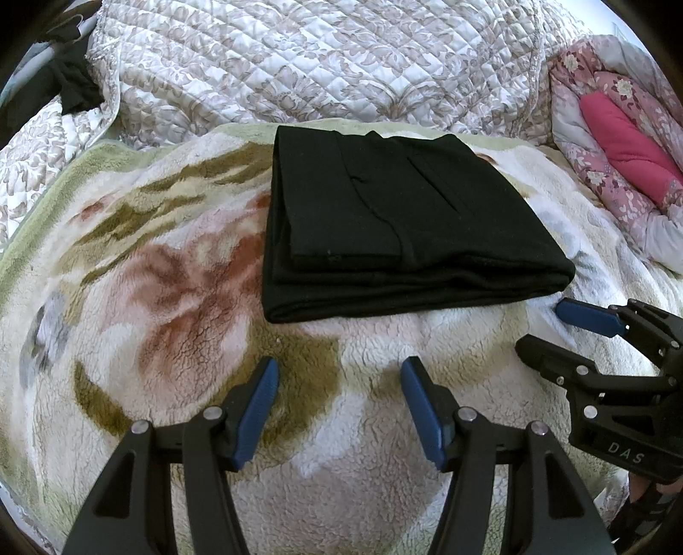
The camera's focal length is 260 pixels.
Q1. What's nearer the camera in this picture, the black pants at <397, 222> or the point at <258, 508>?
A1. The point at <258, 508>.

Q2. Looking at this photo, what's the depth of the point at <480, 124>? A rough figure will do.
A2. 357 mm.

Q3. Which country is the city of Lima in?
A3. Lima is in Peru.

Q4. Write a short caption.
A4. Robot grippers facing dark clothing on a bed

Q5. Estimate how far the black pants at <397, 222> lies from the fluffy floral blanket at <170, 299> in the physical scene. A rough figure will do.
A5. 156 mm.

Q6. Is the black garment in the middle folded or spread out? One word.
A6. Folded

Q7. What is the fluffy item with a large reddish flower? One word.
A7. Blanket

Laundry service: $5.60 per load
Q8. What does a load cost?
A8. $5.60 per load

Q9. Looking at this photo, what's the depth of the fluffy floral blanket at <170, 299>? A rough figure will do.
A9. 155 mm.

